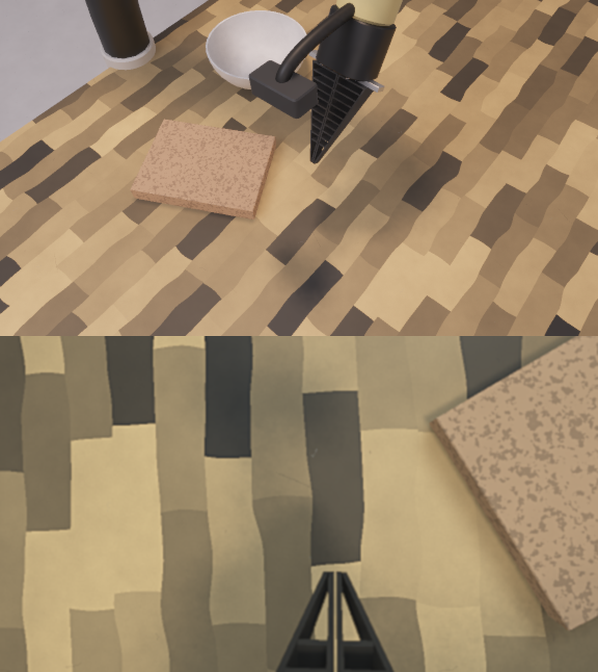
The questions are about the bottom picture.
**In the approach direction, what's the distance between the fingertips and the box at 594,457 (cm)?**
Roughly 9.3 cm ahead of the tips.

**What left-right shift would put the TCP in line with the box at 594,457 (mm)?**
133 mm right, roughly.

